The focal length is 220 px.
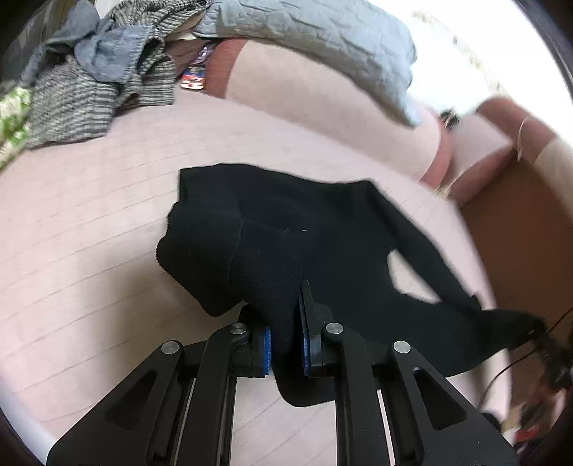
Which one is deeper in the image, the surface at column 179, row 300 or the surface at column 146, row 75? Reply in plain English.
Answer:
That would be the surface at column 146, row 75.
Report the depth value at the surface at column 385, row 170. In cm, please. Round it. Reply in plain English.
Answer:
Depth: 50 cm.
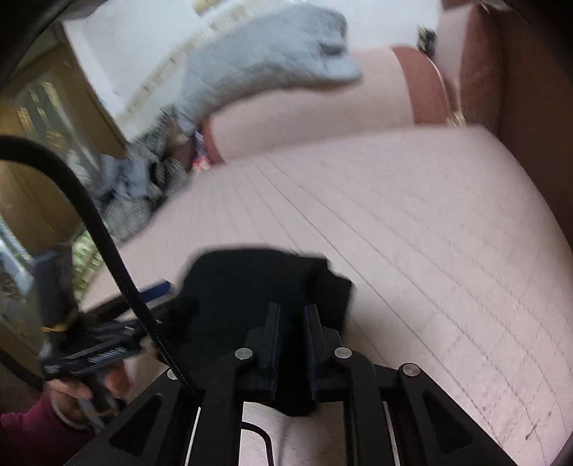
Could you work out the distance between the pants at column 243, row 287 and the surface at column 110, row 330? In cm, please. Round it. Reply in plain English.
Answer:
About 13 cm.
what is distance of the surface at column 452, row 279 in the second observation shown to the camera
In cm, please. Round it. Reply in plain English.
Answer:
17 cm from the camera.
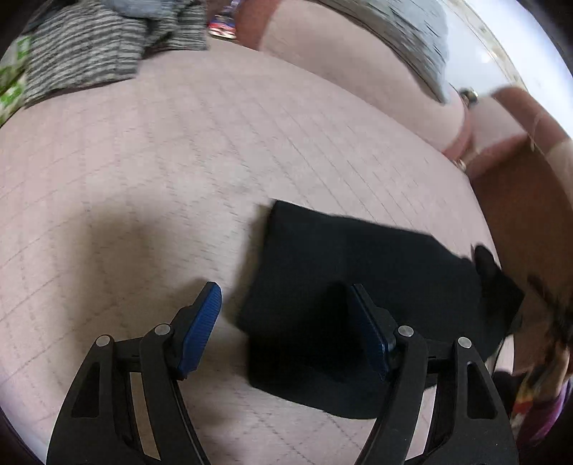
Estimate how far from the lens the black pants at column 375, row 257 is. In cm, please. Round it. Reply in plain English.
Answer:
Roughly 16 cm from the viewpoint.
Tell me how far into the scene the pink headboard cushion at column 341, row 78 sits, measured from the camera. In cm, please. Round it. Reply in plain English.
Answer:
43 cm.
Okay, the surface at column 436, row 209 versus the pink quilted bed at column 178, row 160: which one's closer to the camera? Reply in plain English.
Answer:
The pink quilted bed at column 178, row 160, by the look of it.
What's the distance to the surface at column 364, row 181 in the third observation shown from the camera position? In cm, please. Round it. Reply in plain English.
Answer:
Depth: 24 cm.
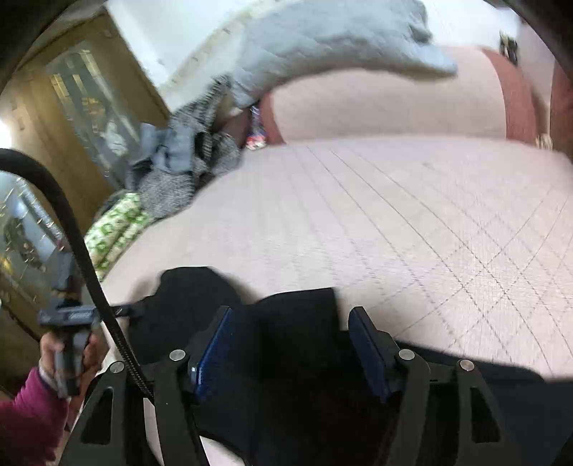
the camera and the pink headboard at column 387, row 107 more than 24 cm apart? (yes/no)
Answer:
yes
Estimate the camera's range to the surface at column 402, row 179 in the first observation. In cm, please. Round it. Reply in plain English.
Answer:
About 51 cm.
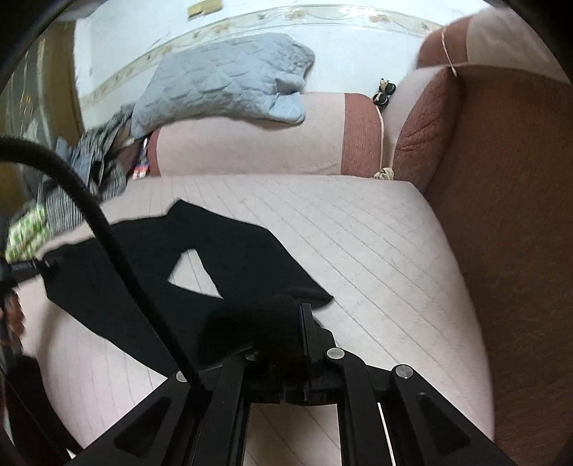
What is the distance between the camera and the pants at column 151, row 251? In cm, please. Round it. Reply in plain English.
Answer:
Close to 31 cm.
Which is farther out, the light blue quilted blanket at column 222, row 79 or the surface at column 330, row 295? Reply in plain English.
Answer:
The light blue quilted blanket at column 222, row 79 is farther.
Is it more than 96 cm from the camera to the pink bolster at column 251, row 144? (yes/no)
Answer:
no
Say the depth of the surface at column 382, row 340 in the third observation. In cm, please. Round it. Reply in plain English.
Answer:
7 cm or so.
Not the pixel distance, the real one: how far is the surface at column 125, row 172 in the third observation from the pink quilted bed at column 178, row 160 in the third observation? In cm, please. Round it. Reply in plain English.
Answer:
approx 4 cm
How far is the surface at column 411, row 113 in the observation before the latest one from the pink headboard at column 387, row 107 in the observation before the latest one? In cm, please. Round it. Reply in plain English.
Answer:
Somewhere around 6 cm.
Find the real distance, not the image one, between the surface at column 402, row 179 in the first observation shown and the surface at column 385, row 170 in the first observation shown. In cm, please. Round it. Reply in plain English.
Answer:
6 cm or so.
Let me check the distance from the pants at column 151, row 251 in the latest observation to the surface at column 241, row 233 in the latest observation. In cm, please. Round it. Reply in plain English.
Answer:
About 16 cm, straight-line.
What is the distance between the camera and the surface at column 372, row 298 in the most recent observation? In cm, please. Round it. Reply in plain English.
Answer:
About 25 cm.
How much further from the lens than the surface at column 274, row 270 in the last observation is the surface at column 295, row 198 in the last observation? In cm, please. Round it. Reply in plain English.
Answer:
17 cm more distance.
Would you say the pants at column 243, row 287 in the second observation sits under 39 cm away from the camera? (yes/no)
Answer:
yes
